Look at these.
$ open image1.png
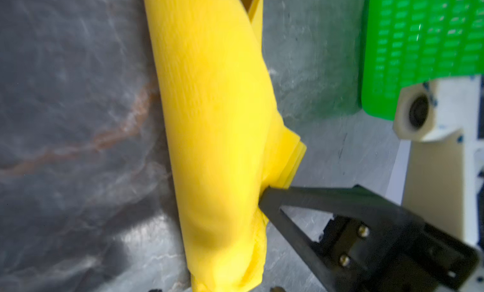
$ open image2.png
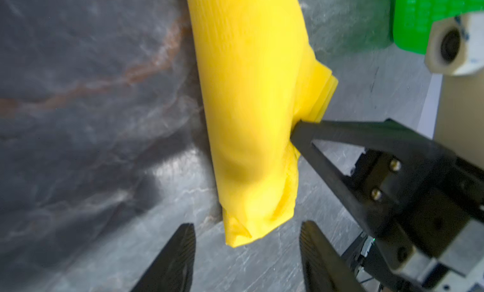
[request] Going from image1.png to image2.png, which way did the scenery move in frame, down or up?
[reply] Up.
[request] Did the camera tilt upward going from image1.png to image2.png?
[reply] No.
